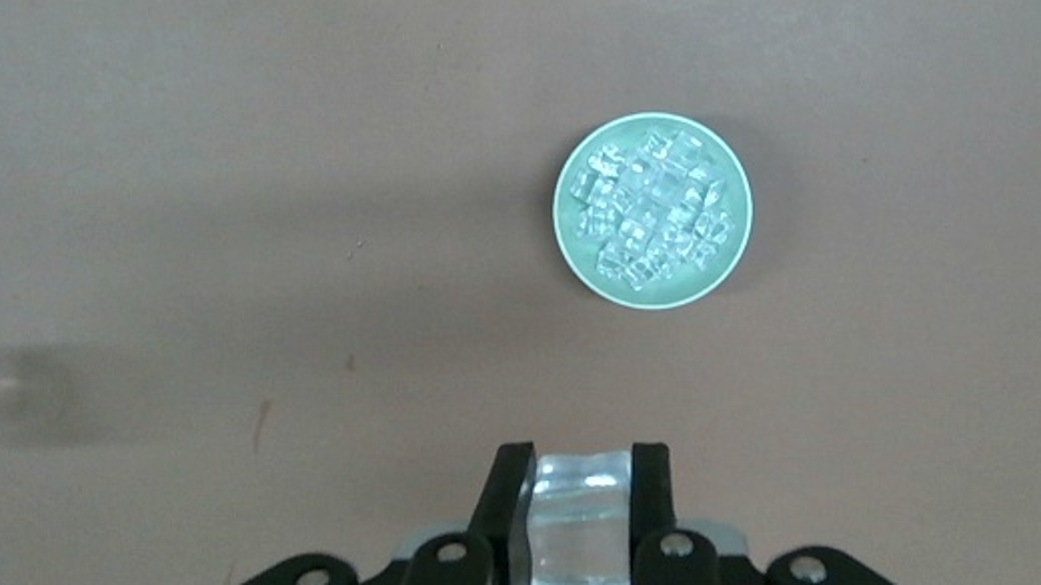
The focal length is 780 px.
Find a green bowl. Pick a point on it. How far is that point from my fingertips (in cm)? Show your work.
Where the fingertips would meet: at (582, 485), depth ~ 16.4 cm
Green bowl: at (689, 285), depth ~ 54.3 cm
Ahead = object depth - fingertip depth = 54.3 - 16.4 = 37.9 cm
Right of the fingertips ~ 5.0 cm
Down from the fingertips ~ -0.2 cm
Distance = sqrt(ahead**2 + right**2 + down**2) = sqrt(37.9**2 + 5.0**2 + (-0.2)**2) = 38.2 cm
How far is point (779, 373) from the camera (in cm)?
59.6
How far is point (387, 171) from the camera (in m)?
0.573
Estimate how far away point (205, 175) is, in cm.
57.4
